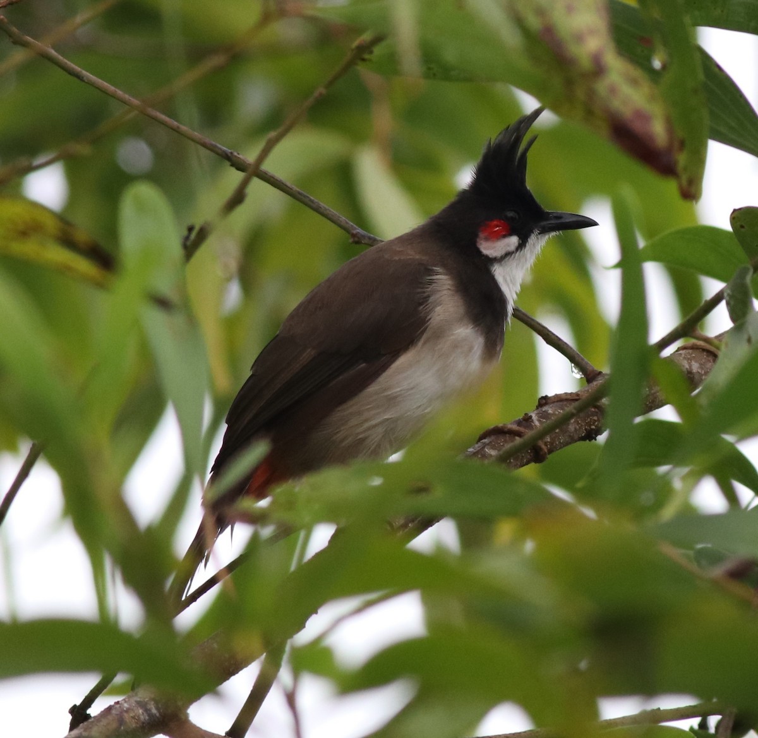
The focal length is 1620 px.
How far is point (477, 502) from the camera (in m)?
0.299
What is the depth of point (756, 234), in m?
0.372
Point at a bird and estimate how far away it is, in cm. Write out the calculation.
Pixel: (390, 335)
Endpoints: (174, 585), (541, 108)
Span in pixels = sqrt((541 - 174)^2 + (585 - 108)^2) = 602 px
Actual span ≈ 22.3 cm
Distance = focal length * actual span / span in pixels = 1620 * 22.3 / 602 = 60.0 cm
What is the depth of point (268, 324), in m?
0.629
